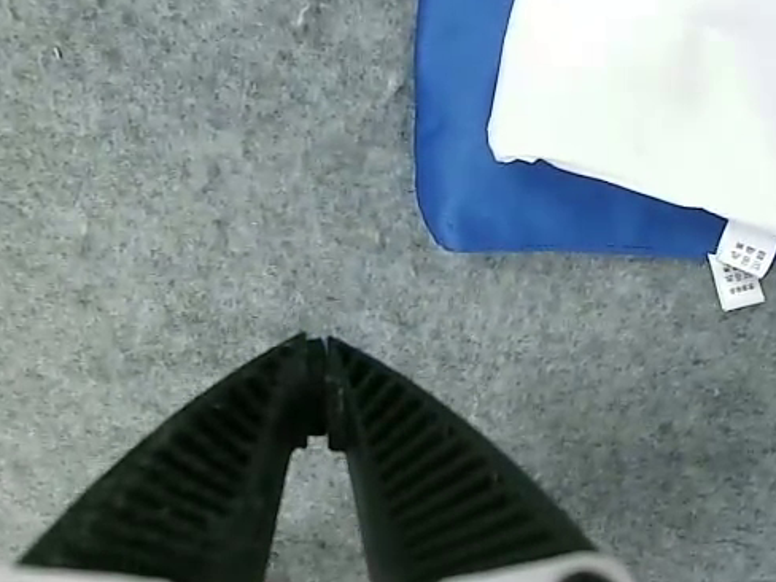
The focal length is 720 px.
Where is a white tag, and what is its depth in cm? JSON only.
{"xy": [748, 247], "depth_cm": 20.3}
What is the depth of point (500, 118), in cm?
18.7
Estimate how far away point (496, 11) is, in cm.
20.0
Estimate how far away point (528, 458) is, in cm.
27.1
